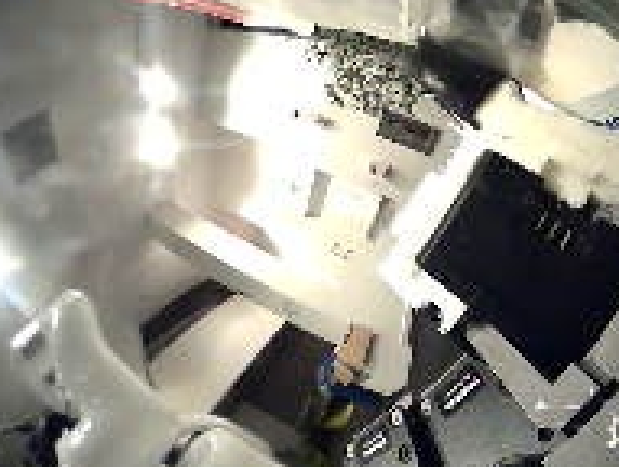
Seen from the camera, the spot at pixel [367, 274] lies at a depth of 144.2 inches.
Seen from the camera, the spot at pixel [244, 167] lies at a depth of 170.8 inches.
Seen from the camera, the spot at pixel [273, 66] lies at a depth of 115.3 inches.
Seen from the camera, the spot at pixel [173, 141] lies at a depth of 141.5 inches.
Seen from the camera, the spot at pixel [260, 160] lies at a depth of 155.1 inches.
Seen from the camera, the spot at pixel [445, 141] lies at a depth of 99.8 inches.
